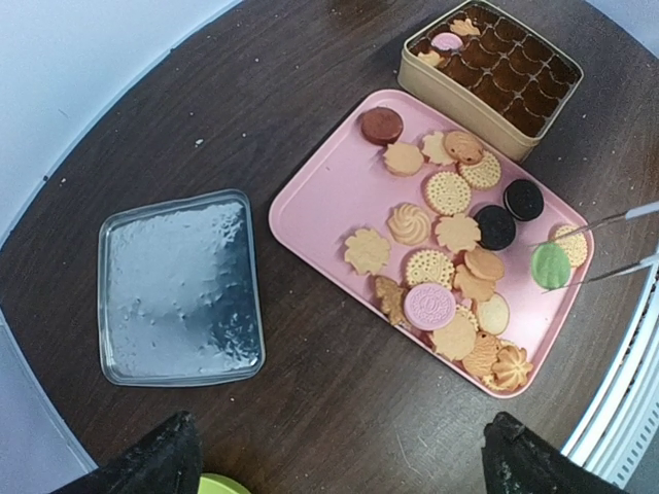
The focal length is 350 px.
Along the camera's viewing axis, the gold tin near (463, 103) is 0.325 m out.
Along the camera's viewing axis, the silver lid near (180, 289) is 0.321 m out.
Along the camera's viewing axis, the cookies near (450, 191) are 0.329 m out.
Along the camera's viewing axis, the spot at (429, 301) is 0.289 m out.
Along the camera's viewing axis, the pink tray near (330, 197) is 0.341 m out.
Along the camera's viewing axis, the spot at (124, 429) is 0.288 m out.
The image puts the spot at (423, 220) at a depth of 0.321 m.
